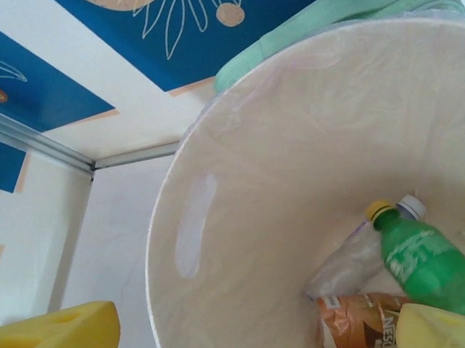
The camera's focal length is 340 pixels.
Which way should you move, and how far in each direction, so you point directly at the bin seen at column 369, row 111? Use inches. 3.8 to the right and 0.4 up
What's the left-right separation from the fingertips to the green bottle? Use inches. 5.5 to the right
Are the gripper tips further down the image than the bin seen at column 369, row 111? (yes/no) Yes.
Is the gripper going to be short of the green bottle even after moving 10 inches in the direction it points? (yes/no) No.
